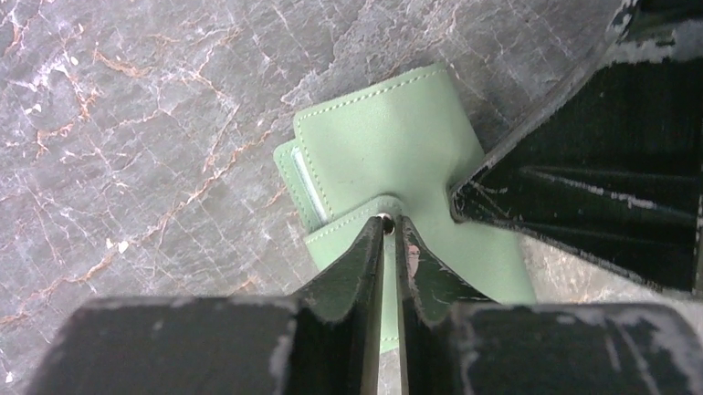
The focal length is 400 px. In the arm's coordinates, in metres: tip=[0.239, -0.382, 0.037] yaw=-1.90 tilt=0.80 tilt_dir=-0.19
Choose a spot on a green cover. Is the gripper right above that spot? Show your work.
Green cover: at (380, 152)
Where the gripper would land: (396, 214)
Offset right in the image: about -0.003 m
Offset up in the image: about 0.027 m
Image right, in the arm's axes = (cos(yaw), sin(yaw)) = (cos(-1.90), sin(-1.90)) = (-0.323, -0.946)
Image up, in the arm's axes = (-sin(yaw), cos(yaw)) = (0.946, -0.323)
Move = offset right * image right + offset up * image up = -0.003 * (-0.323, -0.946) + 0.027 * (0.946, -0.323) = (0.027, -0.006) m
Goal = tip + move = (0.239, -0.382) + (0.027, -0.006) = (0.266, -0.388) m
Length of the move = sqrt(0.027^2 + (-0.006)^2) = 0.028 m
Lined up (within 0.02 m)? 0.028 >= 0.02, so no
